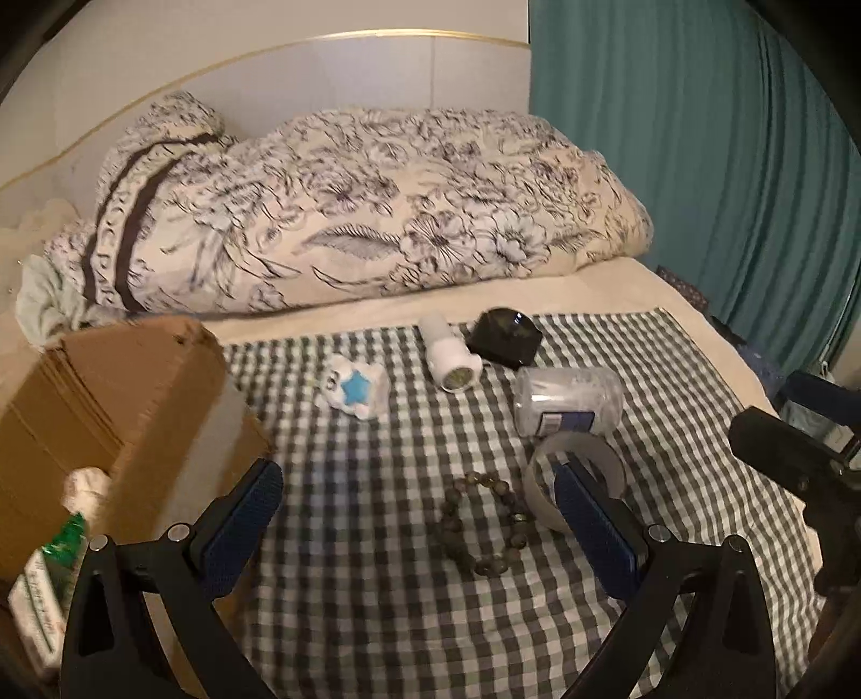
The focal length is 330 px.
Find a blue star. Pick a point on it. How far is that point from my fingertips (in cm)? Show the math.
Where the fingertips would meet: pixel (417, 455), depth ≈ 13.1 cm
Blue star: pixel (357, 386), depth ≈ 27.8 cm
Ahead = object depth − fingertip depth = 27.8 − 13.1 = 14.7 cm
Right of the fingertips ≈ -5.1 cm
Down from the fingertips ≈ -2.0 cm
Total distance = √(ahead² + right² + down²) = √(14.7² + (-5.1)² + (-2.0)²) = 15.7 cm
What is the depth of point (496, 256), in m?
0.44
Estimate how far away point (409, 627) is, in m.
0.17
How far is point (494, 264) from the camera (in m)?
0.45
